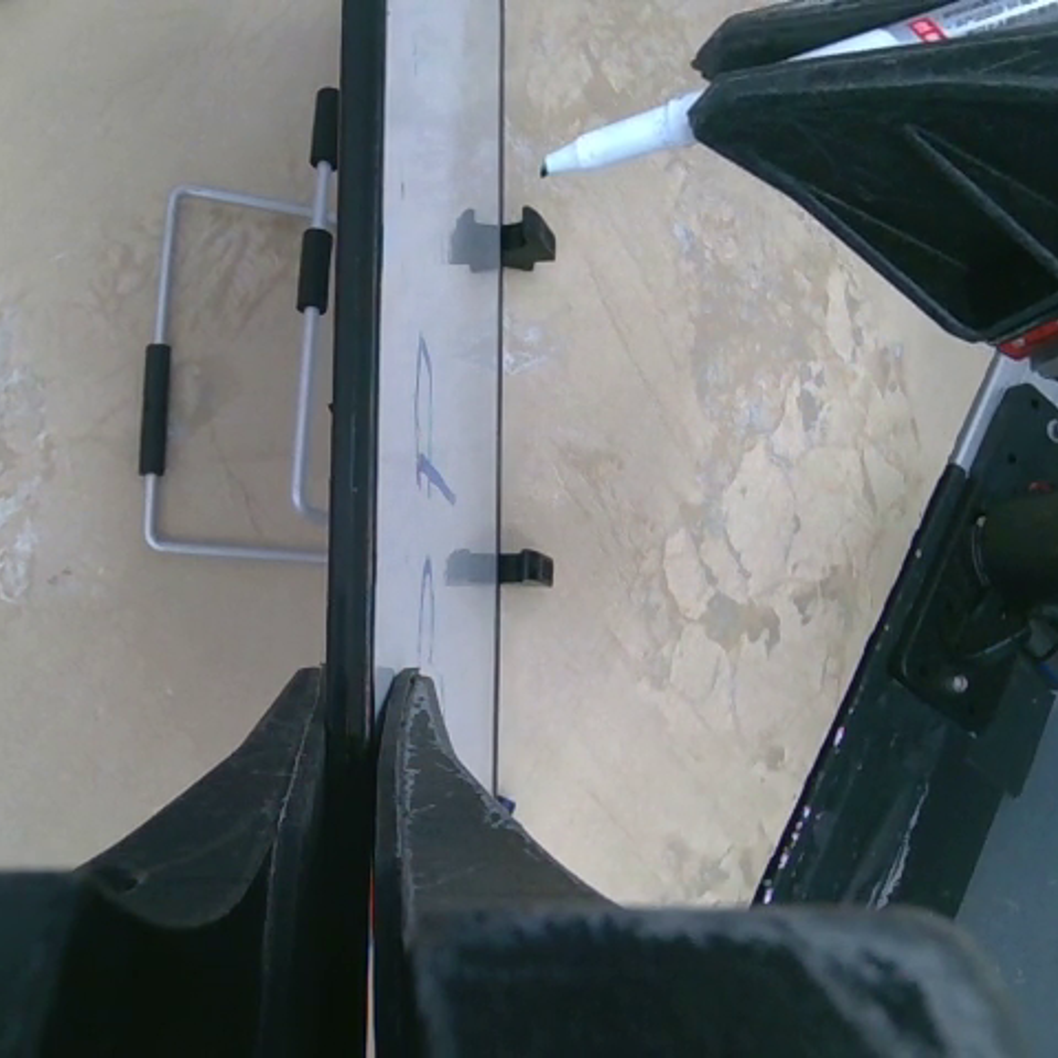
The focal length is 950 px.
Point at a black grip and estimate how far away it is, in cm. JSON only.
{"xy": [153, 430], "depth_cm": 37.9}
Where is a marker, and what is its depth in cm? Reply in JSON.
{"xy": [646, 133], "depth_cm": 19.0}
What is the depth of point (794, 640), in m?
0.488
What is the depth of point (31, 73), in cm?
38.0
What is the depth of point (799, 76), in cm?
17.0
